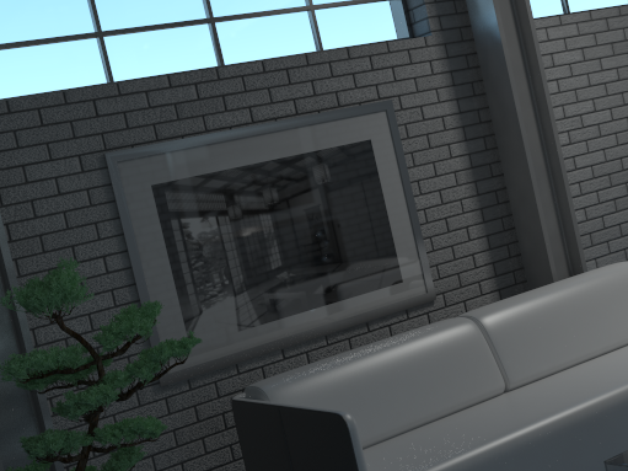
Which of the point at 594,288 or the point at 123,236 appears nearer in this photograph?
the point at 123,236

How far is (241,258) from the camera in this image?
488 cm

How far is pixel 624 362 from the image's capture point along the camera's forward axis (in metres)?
4.54

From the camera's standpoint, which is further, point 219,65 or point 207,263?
point 219,65

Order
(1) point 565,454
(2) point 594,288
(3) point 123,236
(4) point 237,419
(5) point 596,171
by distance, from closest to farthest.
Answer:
(1) point 565,454 → (4) point 237,419 → (3) point 123,236 → (2) point 594,288 → (5) point 596,171

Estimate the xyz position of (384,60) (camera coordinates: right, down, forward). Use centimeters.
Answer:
(35, -86, 535)

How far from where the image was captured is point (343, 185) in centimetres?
517

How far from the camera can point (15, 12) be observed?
468 cm

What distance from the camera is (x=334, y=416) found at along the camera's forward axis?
356 centimetres

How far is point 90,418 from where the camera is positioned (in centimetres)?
328

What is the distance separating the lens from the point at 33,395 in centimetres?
415

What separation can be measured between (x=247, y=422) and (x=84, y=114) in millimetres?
1469

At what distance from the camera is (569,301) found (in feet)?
15.9

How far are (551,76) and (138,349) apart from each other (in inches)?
108

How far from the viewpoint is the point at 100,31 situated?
4.84 m

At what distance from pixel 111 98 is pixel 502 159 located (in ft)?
6.65

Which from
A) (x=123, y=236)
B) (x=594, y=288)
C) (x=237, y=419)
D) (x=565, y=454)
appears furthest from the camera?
(x=594, y=288)

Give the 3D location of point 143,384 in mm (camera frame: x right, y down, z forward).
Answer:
(-503, 439, 3243)

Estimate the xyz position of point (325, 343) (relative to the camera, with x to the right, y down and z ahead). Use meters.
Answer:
(0.05, 0.50, 5.07)

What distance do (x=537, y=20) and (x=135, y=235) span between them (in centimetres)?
259

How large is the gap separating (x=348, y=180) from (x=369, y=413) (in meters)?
1.36

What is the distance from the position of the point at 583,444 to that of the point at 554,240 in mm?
1735

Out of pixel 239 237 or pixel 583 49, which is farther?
pixel 583 49
